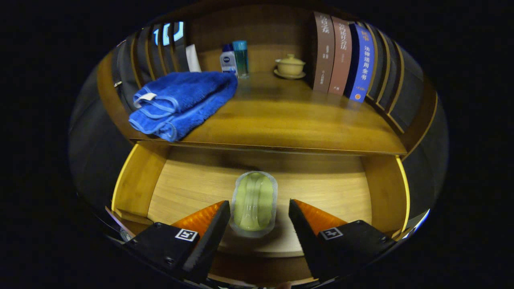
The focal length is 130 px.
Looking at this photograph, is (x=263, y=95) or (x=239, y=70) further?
(x=239, y=70)

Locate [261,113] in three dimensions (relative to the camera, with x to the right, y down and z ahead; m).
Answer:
(0.002, -0.063, 0.194)

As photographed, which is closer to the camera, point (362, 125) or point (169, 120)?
point (169, 120)

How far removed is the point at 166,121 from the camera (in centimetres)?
14.6

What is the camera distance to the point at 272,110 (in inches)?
7.86

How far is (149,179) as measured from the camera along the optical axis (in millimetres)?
201

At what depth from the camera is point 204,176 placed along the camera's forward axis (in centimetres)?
23.8

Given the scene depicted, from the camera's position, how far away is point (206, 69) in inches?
13.88

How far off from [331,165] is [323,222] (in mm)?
187

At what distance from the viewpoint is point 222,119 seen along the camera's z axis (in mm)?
188

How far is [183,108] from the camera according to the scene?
147mm

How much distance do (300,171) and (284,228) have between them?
124 millimetres

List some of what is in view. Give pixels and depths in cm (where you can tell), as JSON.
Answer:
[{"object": "folded blue towel", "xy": [180, 102], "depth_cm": 14.2}, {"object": "countertop", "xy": [281, 116], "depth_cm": 18.7}, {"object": "wooden drawer", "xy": [189, 188], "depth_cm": 22.1}, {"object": "clear wrapper", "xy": [254, 202]}, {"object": "saucer", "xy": [290, 76], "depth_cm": 28.1}]

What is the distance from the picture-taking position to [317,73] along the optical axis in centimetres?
21.3

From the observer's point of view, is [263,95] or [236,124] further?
[263,95]

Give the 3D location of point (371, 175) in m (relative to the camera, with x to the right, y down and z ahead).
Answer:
(0.236, 0.064, 0.199)

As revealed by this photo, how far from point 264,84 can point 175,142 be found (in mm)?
245

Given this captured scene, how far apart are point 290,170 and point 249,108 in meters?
0.15
